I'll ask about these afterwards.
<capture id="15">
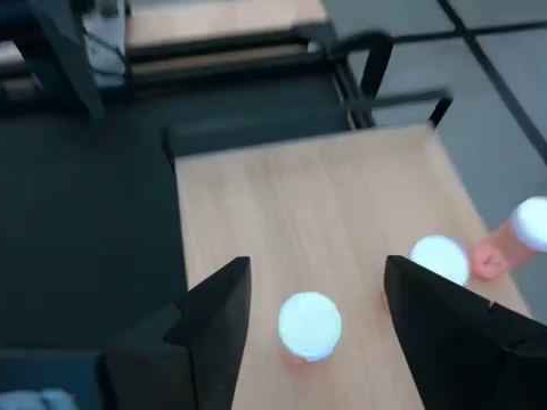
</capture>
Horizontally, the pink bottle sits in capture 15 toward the right.
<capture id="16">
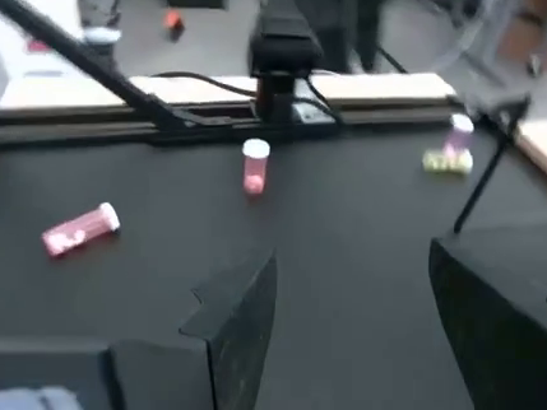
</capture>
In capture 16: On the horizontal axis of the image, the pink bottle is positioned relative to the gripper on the left.
